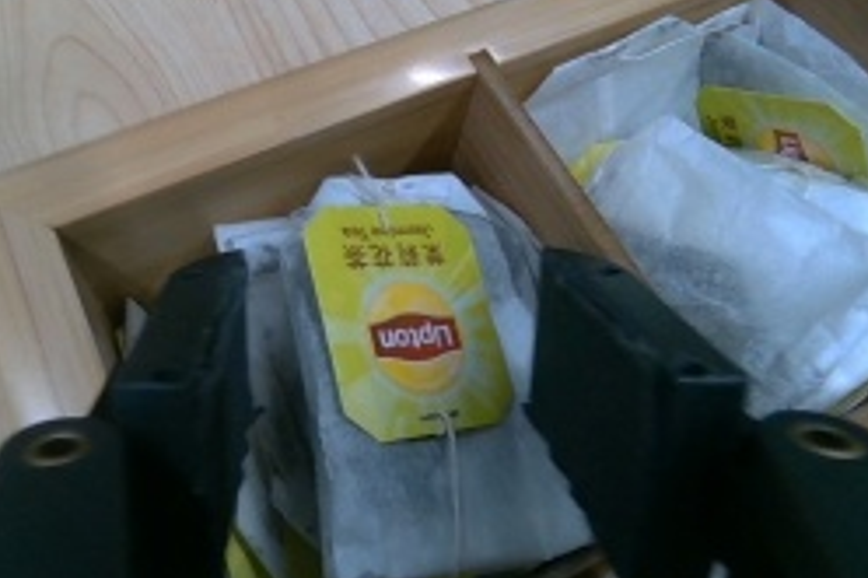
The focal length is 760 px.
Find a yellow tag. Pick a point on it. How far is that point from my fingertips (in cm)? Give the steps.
Where the fingertips would meet: pixel (388, 299), depth ~ 11.2 cm
Yellow tag: pixel (393, 260), depth ~ 10.7 cm
Forward = object depth - fingertip depth = 10.7 - 11.2 = -0.5 cm
Right of the fingertips ~ 0.0 cm
Down from the fingertips ~ -0.6 cm
Distance = sqrt(forward**2 + right**2 + down**2) = sqrt((-0.5)**2 + 0.0**2 + (-0.6)**2) = 0.8 cm
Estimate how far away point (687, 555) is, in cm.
6.7
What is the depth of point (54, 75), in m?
0.207
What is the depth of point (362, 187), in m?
0.115
